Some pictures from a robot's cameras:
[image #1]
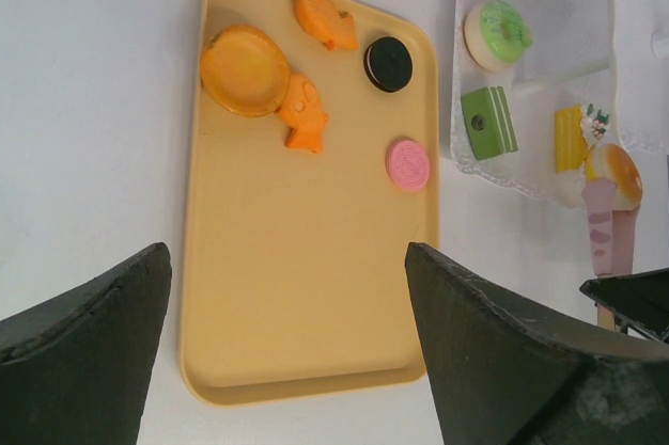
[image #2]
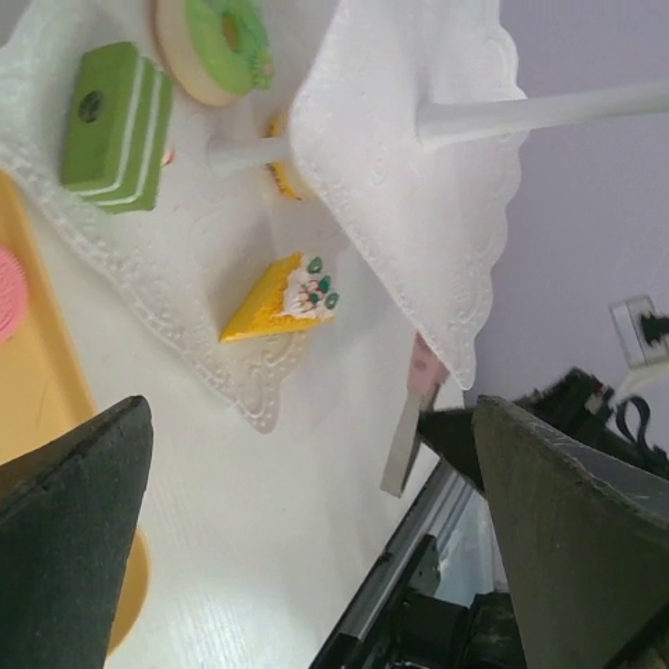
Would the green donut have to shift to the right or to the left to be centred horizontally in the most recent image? right
